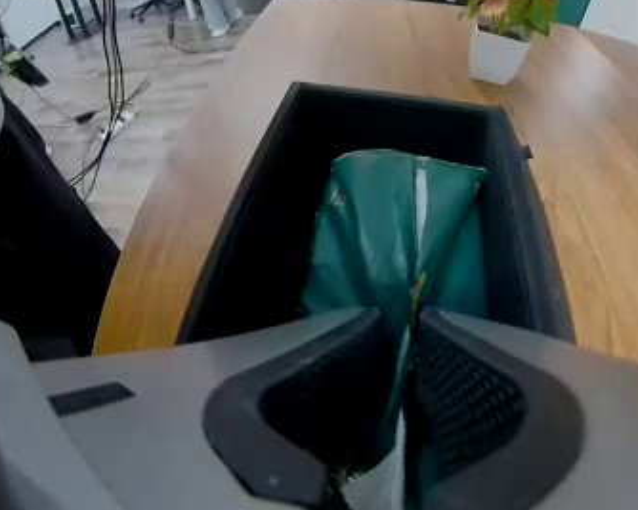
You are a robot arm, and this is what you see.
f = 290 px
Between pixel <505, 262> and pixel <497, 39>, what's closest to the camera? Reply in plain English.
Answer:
Checking pixel <505, 262> against pixel <497, 39>, the one with less depth is pixel <505, 262>.
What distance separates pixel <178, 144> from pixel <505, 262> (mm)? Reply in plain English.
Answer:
From pixel <178, 144> to pixel <505, 262> it is 300 millimetres.
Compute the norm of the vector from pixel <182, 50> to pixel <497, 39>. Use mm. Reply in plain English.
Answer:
The Euclidean distance from pixel <182, 50> to pixel <497, 39> measures 2610 millimetres.
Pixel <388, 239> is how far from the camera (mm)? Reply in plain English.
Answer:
Along the camera's viewing axis, pixel <388, 239> is 124 millimetres out.
